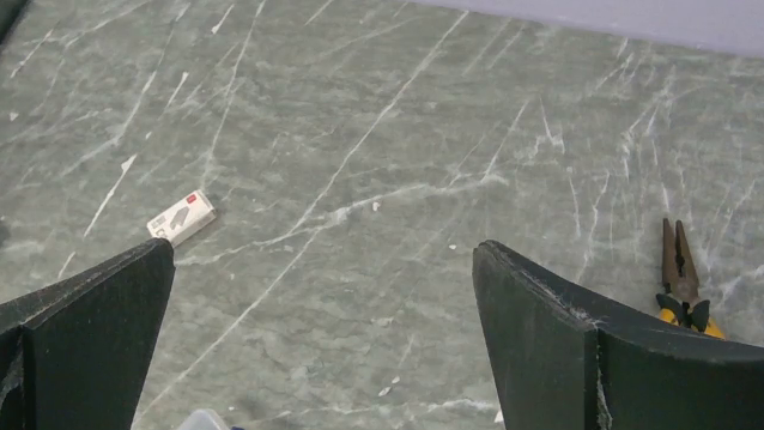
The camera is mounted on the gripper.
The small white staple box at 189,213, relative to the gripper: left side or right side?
Relative to the gripper, the small white staple box at 189,213 is on the left.

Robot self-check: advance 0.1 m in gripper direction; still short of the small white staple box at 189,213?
Yep.

